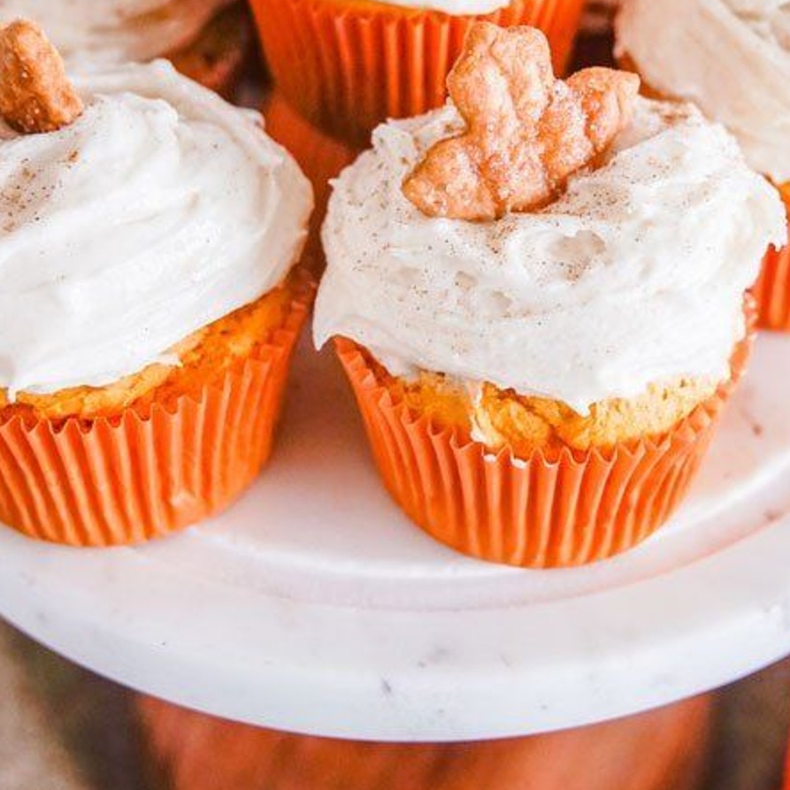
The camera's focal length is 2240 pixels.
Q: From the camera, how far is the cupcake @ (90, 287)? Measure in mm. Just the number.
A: 354
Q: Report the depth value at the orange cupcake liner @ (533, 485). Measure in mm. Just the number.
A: 372
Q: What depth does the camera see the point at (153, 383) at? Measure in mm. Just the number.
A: 376
